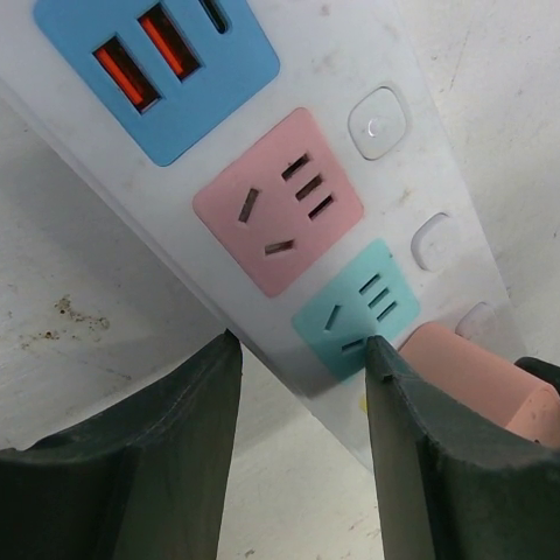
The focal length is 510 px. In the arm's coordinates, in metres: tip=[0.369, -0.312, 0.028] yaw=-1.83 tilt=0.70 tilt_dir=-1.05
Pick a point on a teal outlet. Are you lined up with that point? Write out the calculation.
Teal outlet: pixel (366, 306)
Going straight down, the gripper lands at: (300, 343)
Gap right in the picture ~ 0.016 m
Gap up in the picture ~ 0.014 m
Picture right, in the arm's axes = (cos(yaw), sin(yaw)) = (cos(-1.83), sin(-1.83)) = (-0.256, -0.967)
Picture up, in the arm's axes = (-sin(yaw), cos(yaw)) = (0.967, -0.256)
Move = gap right * picture right + gap up * picture up = 0.016 * (-0.256, -0.967) + 0.014 * (0.967, -0.256) = (0.009, -0.019) m
Goal = tip + move = (0.369, -0.312) + (0.009, -0.019) = (0.378, -0.331) m
Distance to move = sqrt(0.009**2 + (-0.019)**2) = 0.021 m
Lined up (within 0.02 m)? 0.021 >= 0.02, so no
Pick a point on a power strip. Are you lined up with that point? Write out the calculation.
Power strip: pixel (236, 113)
Going straight down, the gripper lands at: (300, 343)
Gap right in the picture ~ -0.020 m
Gap up in the picture ~ 0.066 m
Picture right, in the arm's axes = (cos(yaw), sin(yaw)) = (cos(-1.83), sin(-1.83)) = (-0.256, -0.967)
Picture up, in the arm's axes = (-sin(yaw), cos(yaw)) = (0.967, -0.256)
Move = gap right * picture right + gap up * picture up = -0.020 * (-0.256, -0.967) + 0.066 * (0.967, -0.256) = (0.069, 0.002) m
Goal = tip + move = (0.369, -0.312) + (0.069, 0.002) = (0.438, -0.310) m
Distance to move = sqrt(0.069**2 + 0.002**2) = 0.069 m
Lined up (within 0.02 m)? 0.069 >= 0.02, so no
